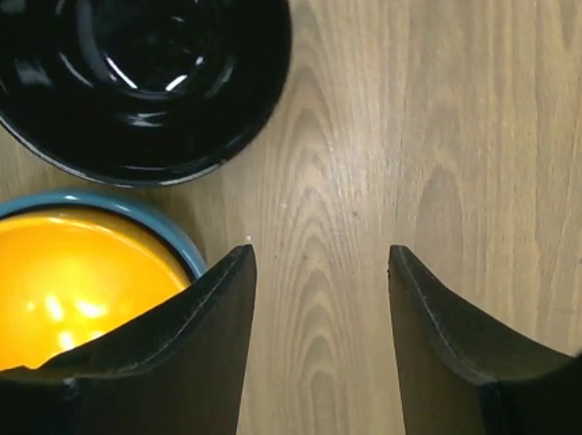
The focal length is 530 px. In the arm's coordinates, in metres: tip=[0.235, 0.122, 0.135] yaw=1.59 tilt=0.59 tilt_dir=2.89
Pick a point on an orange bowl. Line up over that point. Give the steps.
Orange bowl: pixel (30, 287)
Going straight down, the gripper lands at: (285, 154)
Error right in the image ≈ -0.119 m
Error up in the image ≈ -0.048 m
Image right, in the arm's axes = (cos(yaw), sin(yaw)) = (cos(1.59), sin(1.59)) = (-0.019, 1.000)
Image up, in the arm's axes = (-sin(yaw), cos(yaw)) = (-1.000, -0.019)
Move = error right × image right + error up × image up = -0.119 × (-0.019, 1.000) + (-0.048) × (-1.000, -0.019) = (0.050, -0.118) m
New position = tip + move = (0.235, 0.122) + (0.050, -0.118) = (0.285, 0.004) m
Distance to move = √(0.050² + (-0.118)²) = 0.128 m
Lined up before the move (within 0.02 m)? 0.128 ≥ 0.02, so no
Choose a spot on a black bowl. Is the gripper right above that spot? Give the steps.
Black bowl: pixel (119, 10)
Going straight down, the gripper lands at: (285, 154)
Error right in the image ≈ -0.068 m
Error up in the image ≈ 0.069 m
Image right, in the arm's axes = (cos(yaw), sin(yaw)) = (cos(1.59), sin(1.59)) = (-0.019, 1.000)
Image up, in the arm's axes = (-sin(yaw), cos(yaw)) = (-1.000, -0.019)
Move = error right × image right + error up × image up = -0.068 × (-0.019, 1.000) + 0.069 × (-1.000, -0.019) = (-0.068, -0.069) m
New position = tip + move = (0.235, 0.122) + (-0.068, -0.069) = (0.167, 0.053) m
Distance to move = √((-0.068)² + (-0.069)²) = 0.097 m
Lined up (within 0.02 m)? 0.097 ≥ 0.02, so no
